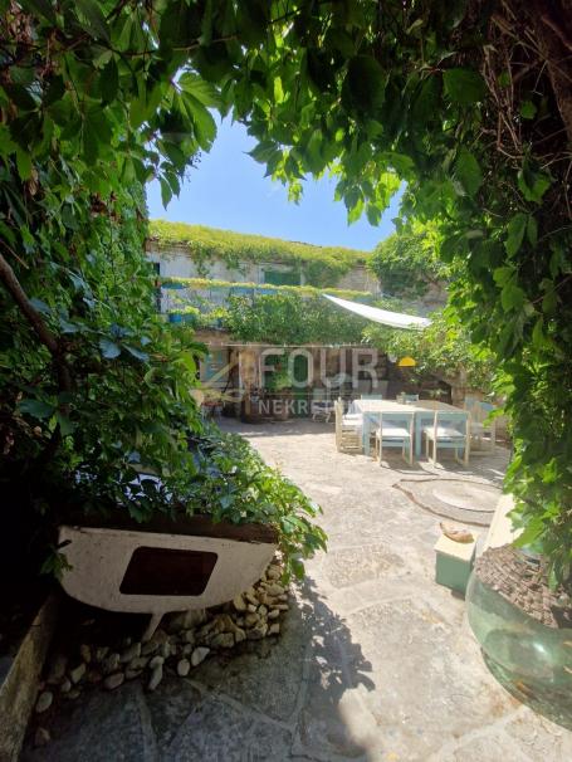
Please give distance of point x=135, y=146 from the white painted planter at pixel x=147, y=591. [meters]
Answer: Estimated: 2.68 m.
Please give distance of point x=73, y=523 from point x=87, y=98. [meters]
Answer: Estimated: 2.28 m.
camera to the white painted planter at pixel x=147, y=591 distance pls
[meters]
Answer: Looks like 2.80 m.
Compute the depth difference, point x=355, y=643 minus point x=87, y=98. [meters]
Answer: 1.18 m more distance.
How much farther from the camera is point x=73, y=523 than point x=135, y=146? [meters]
Answer: 0.43 m farther.
